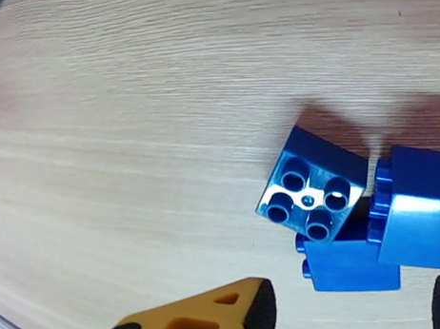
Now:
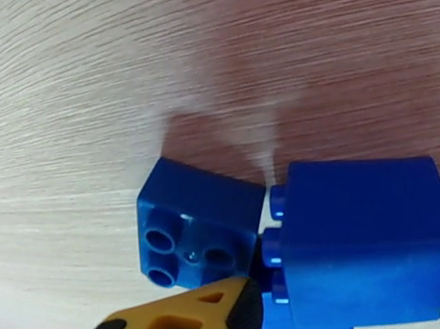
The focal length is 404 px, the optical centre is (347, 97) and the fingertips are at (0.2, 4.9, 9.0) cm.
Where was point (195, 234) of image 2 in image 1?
[321, 181]
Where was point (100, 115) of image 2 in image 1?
[252, 86]
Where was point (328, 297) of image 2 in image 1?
[410, 237]
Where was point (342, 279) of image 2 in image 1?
[423, 222]
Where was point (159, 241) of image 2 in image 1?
[293, 183]
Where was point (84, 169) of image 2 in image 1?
[217, 125]
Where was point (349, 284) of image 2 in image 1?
[424, 230]
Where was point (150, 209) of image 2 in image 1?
[290, 158]
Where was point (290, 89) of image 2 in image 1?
[405, 94]
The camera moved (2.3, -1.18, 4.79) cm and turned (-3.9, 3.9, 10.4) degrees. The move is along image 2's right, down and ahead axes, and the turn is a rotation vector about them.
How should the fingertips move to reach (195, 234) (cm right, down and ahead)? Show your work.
In image 1: (321, 181)
Lens distortion: too large to triangulate
Depth by eye ≈ 8.9 cm
Right of the camera ≈ -3.7 cm
Down from the camera ≈ 3.4 cm
From the fingertips = (right, down, depth) − fingertips = (-3.7, 3.4, 8.9) − (0.2, 4.9, 9.0) = (-3.9, -1.5, -0.1) cm
Between the fingers? maybe
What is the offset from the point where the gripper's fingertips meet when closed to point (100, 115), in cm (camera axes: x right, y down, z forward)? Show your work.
In image 1: (252, 86)
Lens distortion: too large to triangulate
Depth by eye ≈ 9.6 cm
Right of the camera ≈ -6.9 cm
Down from the camera ≈ 0.5 cm
From the fingertips = (right, down, depth) − fingertips = (-6.9, 0.5, 9.6) − (0.2, 4.9, 9.0) = (-7.1, -4.4, 0.6) cm
Between the fingers? no
